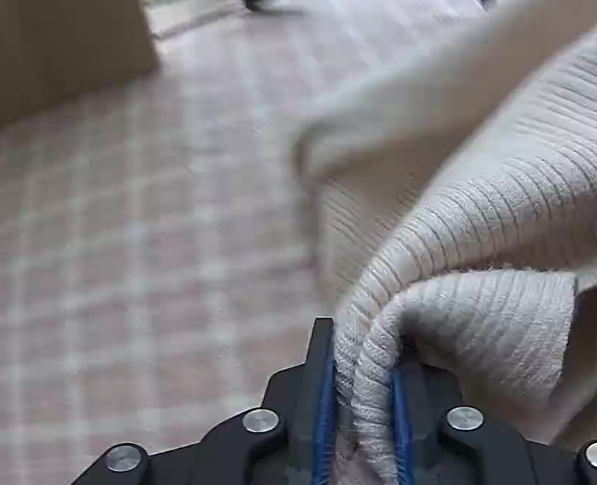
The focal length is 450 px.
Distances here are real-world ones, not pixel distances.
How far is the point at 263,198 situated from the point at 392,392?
0.20 m

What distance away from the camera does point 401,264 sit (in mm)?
100

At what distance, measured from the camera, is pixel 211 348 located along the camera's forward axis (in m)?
0.23

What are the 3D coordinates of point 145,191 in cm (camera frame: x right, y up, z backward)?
(-10.7, 3.3, -29.7)

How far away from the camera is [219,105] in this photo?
1.086 ft

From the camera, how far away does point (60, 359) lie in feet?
0.79

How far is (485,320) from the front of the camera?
0.09 metres

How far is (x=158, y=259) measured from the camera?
268mm

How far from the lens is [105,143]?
329 mm

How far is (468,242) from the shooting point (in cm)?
9.7

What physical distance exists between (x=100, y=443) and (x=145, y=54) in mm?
302

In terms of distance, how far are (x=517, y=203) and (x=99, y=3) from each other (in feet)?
1.17

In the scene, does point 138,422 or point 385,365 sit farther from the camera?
point 138,422

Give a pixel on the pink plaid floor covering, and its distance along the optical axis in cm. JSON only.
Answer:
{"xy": [92, 259], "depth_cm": 27.4}

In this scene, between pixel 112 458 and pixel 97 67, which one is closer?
pixel 112 458

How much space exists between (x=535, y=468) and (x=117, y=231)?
0.28m

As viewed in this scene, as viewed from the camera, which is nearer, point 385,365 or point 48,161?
point 385,365

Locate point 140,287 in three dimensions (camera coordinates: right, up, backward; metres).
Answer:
(-0.095, -0.028, -0.259)
